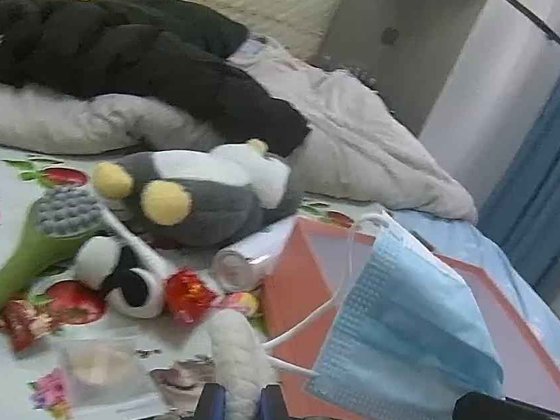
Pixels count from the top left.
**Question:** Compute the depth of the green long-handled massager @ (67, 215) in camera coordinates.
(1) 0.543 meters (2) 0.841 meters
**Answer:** (1)

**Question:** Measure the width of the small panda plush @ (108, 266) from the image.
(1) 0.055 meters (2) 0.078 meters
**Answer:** (1)

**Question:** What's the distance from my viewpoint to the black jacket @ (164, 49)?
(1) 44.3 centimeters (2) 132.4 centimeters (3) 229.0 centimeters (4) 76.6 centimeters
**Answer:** (4)

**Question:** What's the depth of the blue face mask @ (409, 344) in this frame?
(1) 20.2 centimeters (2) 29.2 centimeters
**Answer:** (1)

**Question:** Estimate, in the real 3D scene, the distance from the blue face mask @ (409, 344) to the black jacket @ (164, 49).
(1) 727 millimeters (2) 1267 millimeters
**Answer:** (1)

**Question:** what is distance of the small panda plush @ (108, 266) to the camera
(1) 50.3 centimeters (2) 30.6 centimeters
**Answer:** (1)

